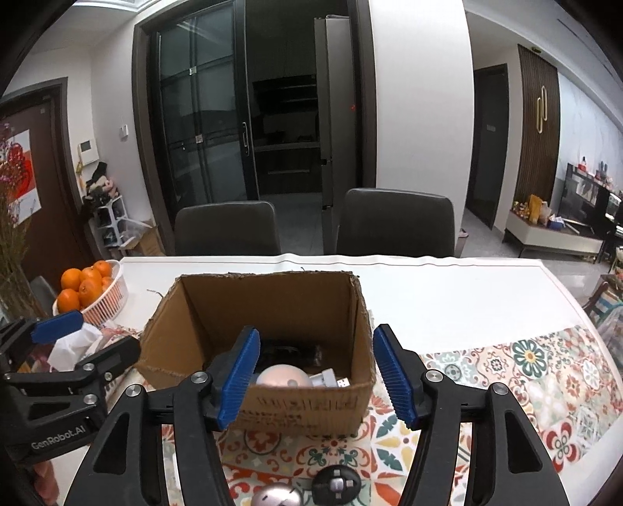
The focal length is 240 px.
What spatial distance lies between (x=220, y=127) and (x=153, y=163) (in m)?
0.580

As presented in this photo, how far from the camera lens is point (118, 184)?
1.318 meters

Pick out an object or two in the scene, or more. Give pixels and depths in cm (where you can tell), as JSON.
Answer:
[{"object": "white plug", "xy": [329, 380], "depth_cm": 27.8}, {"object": "black round remote", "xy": [336, 484]}, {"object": "open cardboard box", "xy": [272, 307], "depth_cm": 30.4}, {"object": "crumpled white tissue", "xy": [76, 348]}]

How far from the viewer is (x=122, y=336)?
0.309 meters

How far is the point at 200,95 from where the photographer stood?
1089 millimetres

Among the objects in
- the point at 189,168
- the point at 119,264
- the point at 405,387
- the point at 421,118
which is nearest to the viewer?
the point at 405,387

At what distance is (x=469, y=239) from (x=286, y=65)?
9.968 feet

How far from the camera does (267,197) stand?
3.216 meters

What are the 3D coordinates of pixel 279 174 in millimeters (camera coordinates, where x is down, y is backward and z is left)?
(-1270, -3065, 485)

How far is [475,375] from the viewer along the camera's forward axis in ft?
0.929

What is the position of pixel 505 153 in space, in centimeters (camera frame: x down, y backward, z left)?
(-129.6, -183.6, -215.2)

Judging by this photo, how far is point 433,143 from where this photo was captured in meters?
1.075

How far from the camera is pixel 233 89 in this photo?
42.42 inches

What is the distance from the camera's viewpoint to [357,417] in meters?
0.193

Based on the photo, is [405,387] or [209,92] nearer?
[405,387]

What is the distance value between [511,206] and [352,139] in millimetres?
1959

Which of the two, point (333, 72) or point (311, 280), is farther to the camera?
point (333, 72)

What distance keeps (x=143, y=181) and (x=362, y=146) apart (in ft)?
4.967
